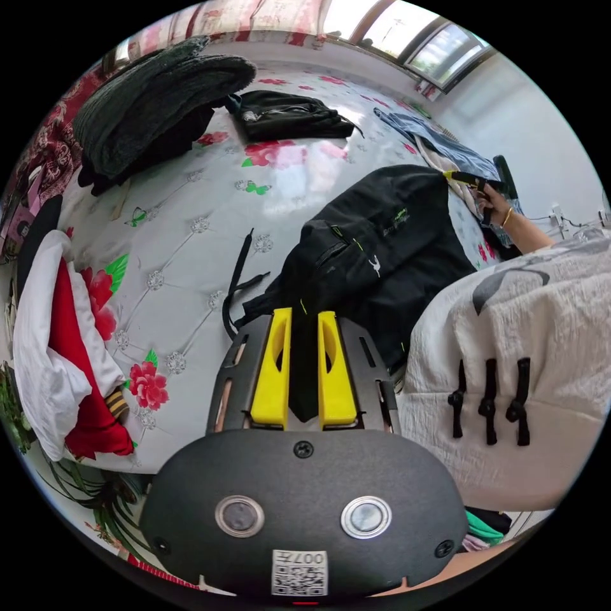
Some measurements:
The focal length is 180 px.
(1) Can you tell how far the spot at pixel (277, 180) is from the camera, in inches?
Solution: Roughly 11.6 in
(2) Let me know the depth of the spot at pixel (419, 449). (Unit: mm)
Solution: Roughly 43 mm
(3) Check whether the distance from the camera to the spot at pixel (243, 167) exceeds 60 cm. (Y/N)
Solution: N
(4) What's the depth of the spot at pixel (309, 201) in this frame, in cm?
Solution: Roughly 30.2 cm
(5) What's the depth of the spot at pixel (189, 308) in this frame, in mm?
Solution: Roughly 228 mm
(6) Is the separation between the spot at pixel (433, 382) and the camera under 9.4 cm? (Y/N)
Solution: N
